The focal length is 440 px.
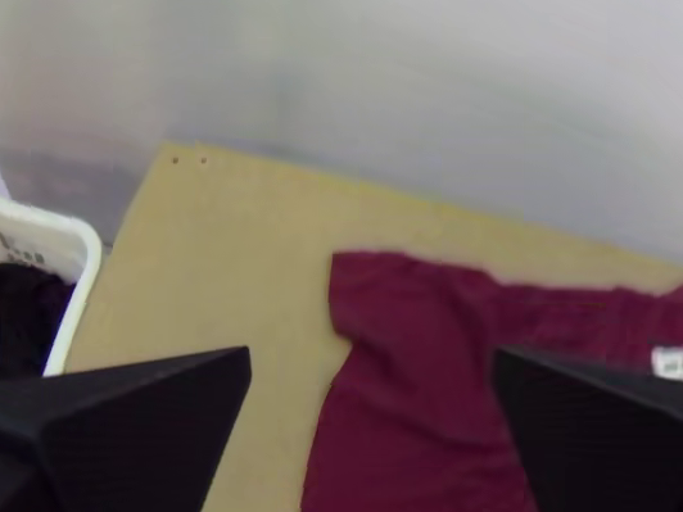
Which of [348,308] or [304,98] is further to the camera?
[304,98]

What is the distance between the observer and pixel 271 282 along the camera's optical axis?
0.42 m

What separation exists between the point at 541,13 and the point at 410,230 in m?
0.28

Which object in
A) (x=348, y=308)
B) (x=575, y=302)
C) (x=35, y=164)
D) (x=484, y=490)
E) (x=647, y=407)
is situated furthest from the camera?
(x=35, y=164)

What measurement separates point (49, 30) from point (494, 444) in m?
0.68

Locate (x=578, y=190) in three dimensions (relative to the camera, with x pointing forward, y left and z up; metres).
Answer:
(0.592, -0.354, 0.098)

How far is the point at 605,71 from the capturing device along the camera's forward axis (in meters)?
0.43

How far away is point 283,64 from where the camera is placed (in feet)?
1.55

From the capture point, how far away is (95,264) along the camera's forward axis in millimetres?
393

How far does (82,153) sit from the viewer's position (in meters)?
0.60

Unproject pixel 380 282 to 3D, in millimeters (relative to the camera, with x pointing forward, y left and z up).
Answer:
(436, -38, -27)

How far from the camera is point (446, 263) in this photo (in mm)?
470

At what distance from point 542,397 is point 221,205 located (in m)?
0.42

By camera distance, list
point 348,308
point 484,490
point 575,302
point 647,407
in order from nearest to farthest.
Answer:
1. point 647,407
2. point 484,490
3. point 348,308
4. point 575,302

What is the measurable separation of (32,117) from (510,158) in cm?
70.2

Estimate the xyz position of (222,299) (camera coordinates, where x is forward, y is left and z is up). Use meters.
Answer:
(0.396, 0.109, -0.040)

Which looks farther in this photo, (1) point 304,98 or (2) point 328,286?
(1) point 304,98

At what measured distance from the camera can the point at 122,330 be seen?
14.03 inches

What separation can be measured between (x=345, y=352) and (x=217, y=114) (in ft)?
1.14

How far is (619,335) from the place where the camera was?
1.517 feet

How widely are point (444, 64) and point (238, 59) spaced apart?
238 millimetres

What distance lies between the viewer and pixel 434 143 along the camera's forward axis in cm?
55.4

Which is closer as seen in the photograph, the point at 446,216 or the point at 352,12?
the point at 352,12
